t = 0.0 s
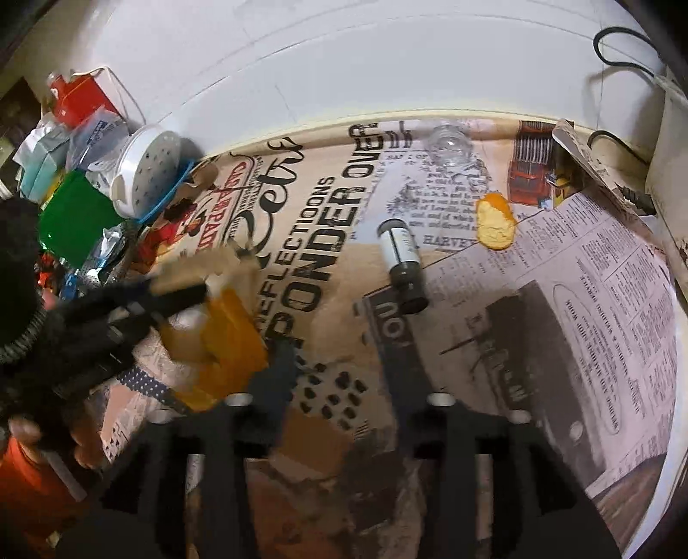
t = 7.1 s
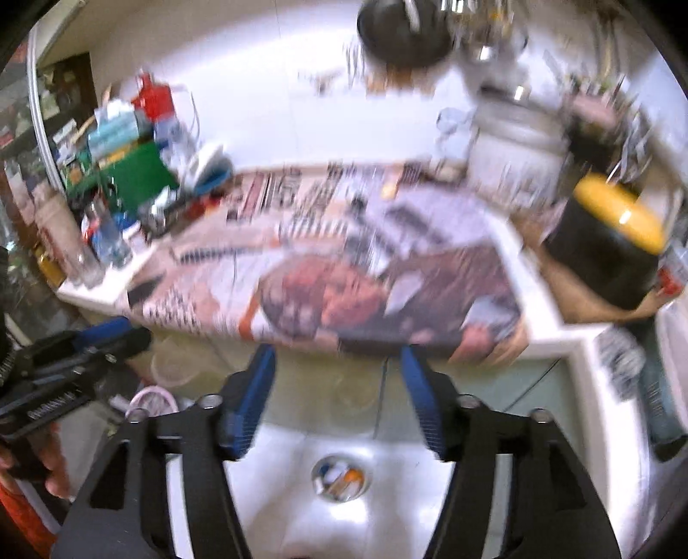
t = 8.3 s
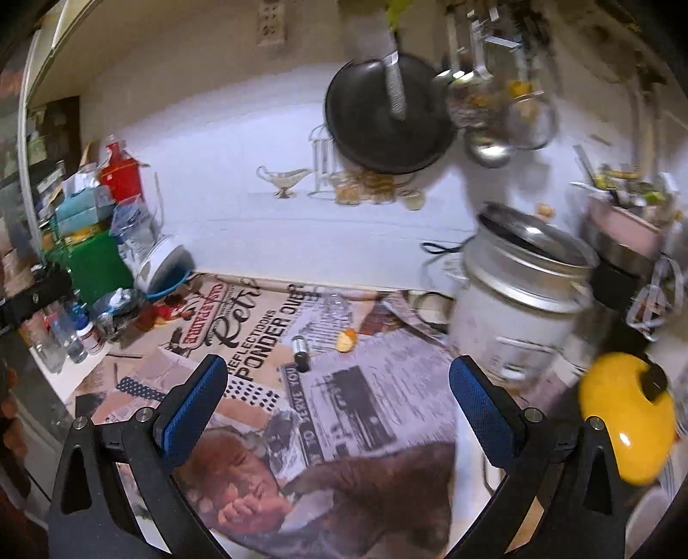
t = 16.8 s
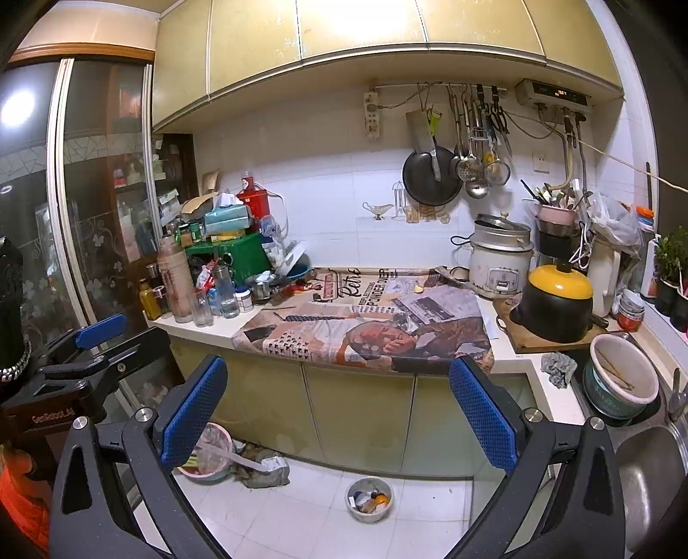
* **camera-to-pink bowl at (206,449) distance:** 93.3 centimetres
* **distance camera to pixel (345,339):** 71.5 centimetres
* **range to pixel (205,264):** 97.8 centimetres
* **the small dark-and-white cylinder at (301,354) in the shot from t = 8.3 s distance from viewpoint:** 48.4 centimetres
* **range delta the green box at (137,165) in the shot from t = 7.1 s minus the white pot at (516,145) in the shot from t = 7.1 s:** 15.1 centimetres
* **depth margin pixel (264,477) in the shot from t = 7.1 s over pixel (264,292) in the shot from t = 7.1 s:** 37.4 centimetres
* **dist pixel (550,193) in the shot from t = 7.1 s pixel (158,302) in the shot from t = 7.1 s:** 82.3 centimetres
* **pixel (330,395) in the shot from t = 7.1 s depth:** 55.0 centimetres
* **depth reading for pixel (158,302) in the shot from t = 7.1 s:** 40.5 centimetres
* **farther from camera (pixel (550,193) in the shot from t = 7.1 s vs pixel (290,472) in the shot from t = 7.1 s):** Pixel (290,472) in the shot from t = 7.1 s
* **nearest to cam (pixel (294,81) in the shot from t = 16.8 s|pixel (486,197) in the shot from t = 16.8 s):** Pixel (294,81) in the shot from t = 16.8 s
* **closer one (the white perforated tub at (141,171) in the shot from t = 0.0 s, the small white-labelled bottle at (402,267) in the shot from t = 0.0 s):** The small white-labelled bottle
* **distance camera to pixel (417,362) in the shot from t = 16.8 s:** 60.2 centimetres
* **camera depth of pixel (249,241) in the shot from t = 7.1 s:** 50.4 centimetres
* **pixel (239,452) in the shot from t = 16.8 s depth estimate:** 104.6 centimetres
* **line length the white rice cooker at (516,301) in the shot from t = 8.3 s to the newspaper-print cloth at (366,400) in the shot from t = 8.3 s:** 27.6 centimetres
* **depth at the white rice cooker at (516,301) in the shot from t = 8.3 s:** 31.0 centimetres
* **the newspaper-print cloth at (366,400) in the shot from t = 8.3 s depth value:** 39.6 centimetres
